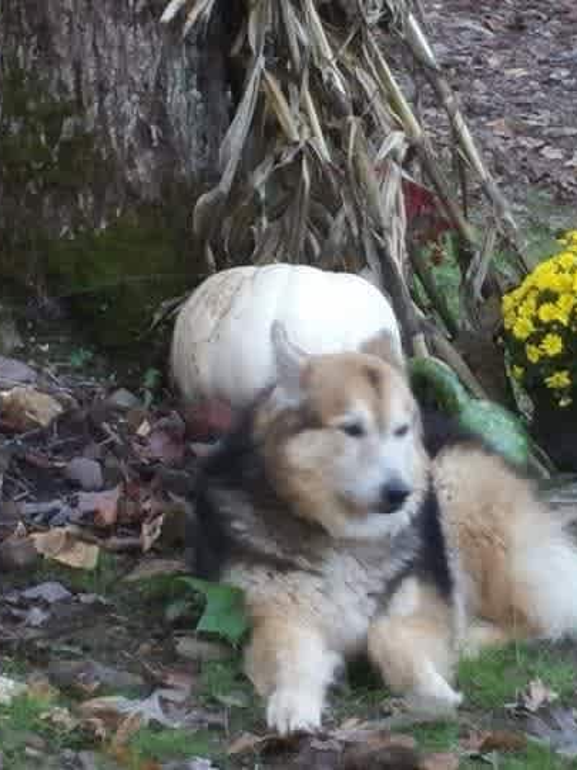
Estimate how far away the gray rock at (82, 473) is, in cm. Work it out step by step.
Endpoints: (64, 472), (103, 472)
Actual size ≈ 11.0 cm
Size in the image = 103 - 64 = 39 px
Focal length ≈ 2120 px
Depth = focal length × actual size / size in the image = 2120 × 11.0 / 39 = 597.9 cm
